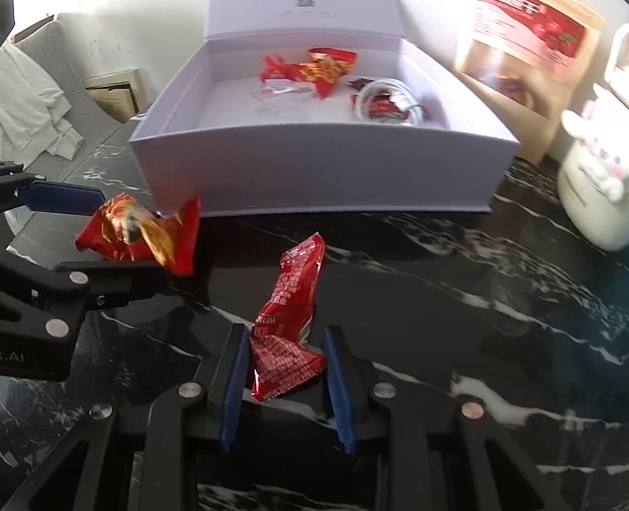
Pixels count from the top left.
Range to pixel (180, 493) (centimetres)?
3.9cm
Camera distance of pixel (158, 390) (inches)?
4.4in
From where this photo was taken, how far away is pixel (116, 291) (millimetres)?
94mm
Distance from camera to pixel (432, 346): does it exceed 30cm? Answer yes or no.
no
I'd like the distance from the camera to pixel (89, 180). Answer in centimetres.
19.4cm
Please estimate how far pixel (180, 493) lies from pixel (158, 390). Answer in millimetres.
86mm
